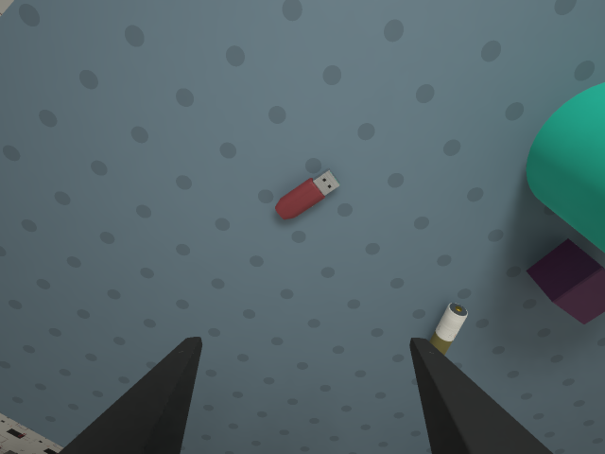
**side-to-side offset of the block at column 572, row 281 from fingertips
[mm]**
For the block at column 572, row 281: 164 mm right.

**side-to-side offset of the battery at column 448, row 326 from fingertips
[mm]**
For the battery at column 448, row 326: 106 mm right.

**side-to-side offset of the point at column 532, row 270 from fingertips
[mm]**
For the point at column 532, row 270: 156 mm right.

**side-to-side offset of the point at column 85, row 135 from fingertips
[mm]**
For the point at column 85, row 135: 129 mm left.

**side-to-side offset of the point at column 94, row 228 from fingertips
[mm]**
For the point at column 94, row 228: 142 mm left.

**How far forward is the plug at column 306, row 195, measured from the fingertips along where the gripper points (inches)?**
About 5 in.

